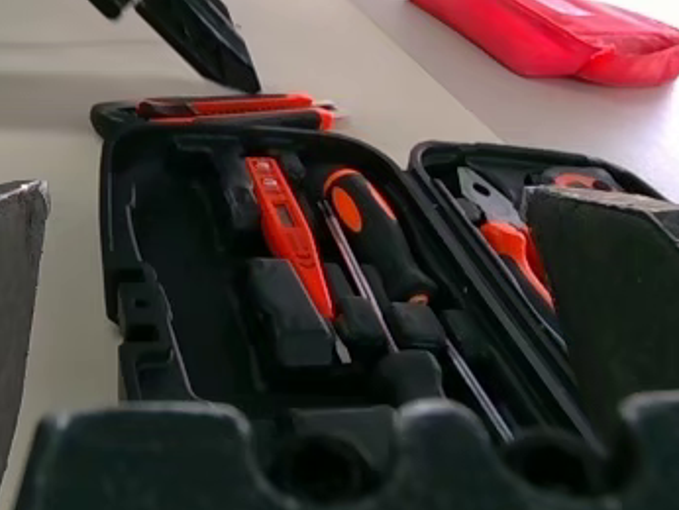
Operator: I'm wondering how far the surface at column 428, row 46 is from the surface at column 289, row 244.
Options: 1 inch | 3 inches | 7 inches | 15 inches
Robot: 15 inches
Operator: I'm wondering how far the surface at column 156, row 95 is from the surface at column 438, row 197.
Options: 13 inches | 7 inches | 26 inches
Robot: 7 inches
Operator: I'm wondering how far the surface at column 505, row 193 is from the surface at column 489, row 306.
Options: 4 inches | 3 inches
Robot: 4 inches
Operator: Camera-to-surface at column 505, row 193 range?
Options: 69 inches | 15 inches | 32 inches
Robot: 15 inches
Operator: What is the distance between the camera and the surface at column 489, row 306?
Options: 2 inches | 11 inches | 7 inches | 4 inches
Robot: 11 inches
Operator: What's the distance to the surface at column 156, row 95 from the camera position?
Options: 16 inches | 29 inches | 92 inches | 52 inches
Robot: 16 inches
Operator: What depth would a depth sensor at the camera report for the surface at column 626, row 326?
Options: 3 inches | 7 inches | 11 inches | 5 inches
Robot: 3 inches
